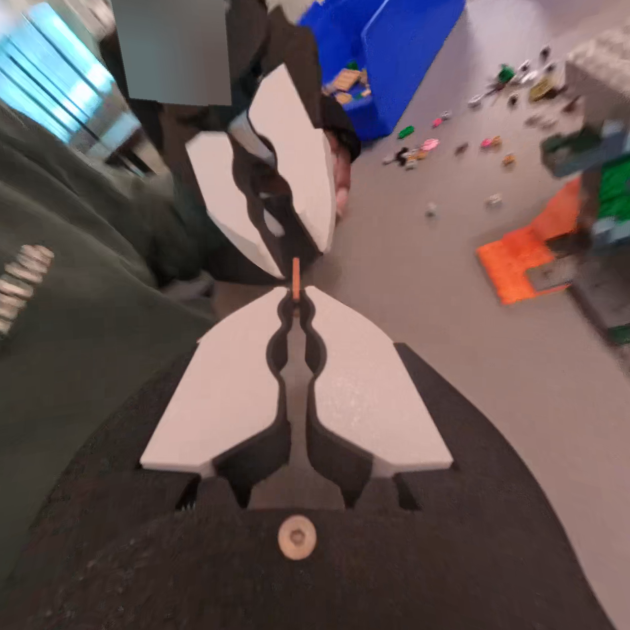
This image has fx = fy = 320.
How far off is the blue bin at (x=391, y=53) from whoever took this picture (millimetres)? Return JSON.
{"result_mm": 327}
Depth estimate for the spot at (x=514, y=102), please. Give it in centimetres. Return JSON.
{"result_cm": 29.0}
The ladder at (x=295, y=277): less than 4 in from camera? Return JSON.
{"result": false}
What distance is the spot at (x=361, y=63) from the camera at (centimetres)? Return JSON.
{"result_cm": 53.7}
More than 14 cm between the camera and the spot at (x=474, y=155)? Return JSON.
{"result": true}
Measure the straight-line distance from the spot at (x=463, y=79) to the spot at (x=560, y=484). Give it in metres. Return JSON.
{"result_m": 0.390}
